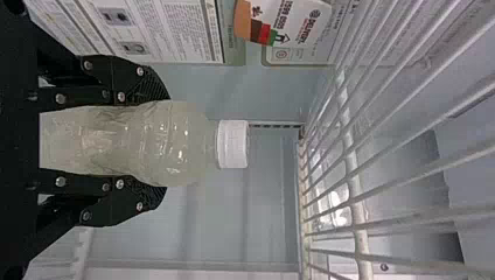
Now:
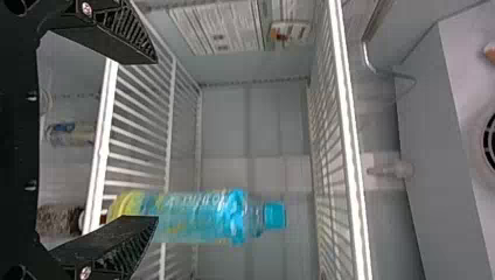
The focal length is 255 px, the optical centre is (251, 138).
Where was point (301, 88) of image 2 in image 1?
[286, 141]
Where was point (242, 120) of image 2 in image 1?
[180, 191]
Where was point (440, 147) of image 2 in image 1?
out of view
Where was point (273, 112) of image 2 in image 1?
[237, 180]
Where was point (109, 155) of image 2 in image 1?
out of view
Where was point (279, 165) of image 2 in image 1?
out of view
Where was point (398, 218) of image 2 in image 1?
out of view
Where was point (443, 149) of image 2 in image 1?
out of view
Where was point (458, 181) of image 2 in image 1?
out of view
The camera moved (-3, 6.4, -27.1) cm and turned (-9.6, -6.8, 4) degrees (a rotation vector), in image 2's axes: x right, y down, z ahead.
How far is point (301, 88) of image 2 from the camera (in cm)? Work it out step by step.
Same point in image 1: (286, 141)
Lens distortion: small
Without the rotation = (286, 141) rotated by (9.6, 6.8, -4) degrees = (317, 94)
Parallax in x = 317 - 301 = 16 px
Pixels from centre = 317 - 251 = 66 px
Depth = (focal length * move right - pixels from centre * move ahead) / parallax = (255 * (-3) - 66 * (-27.1)) / 16 = (-765 - (-1788.6)) / 16 = 1023.6 / 16 = 64.0 cm
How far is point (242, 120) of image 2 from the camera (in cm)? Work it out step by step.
Same point in image 1: (180, 191)
Lens distortion: small
Without the rotation = (180, 191) rotated by (9.6, 6.8, -4) degrees = (215, 150)
Parallax in y = 150 - 120 = 30 px
Pixels from centre = 150 - 138 = 12 px
Depth = (focal length * move down - pixels from centre * move ahead) / parallax = (255 * 6.4 - 12 * (-27.1)) / 30 = (1632 - (-325.2)) / 30 = 1957.2 / 30 = 65.2 cm
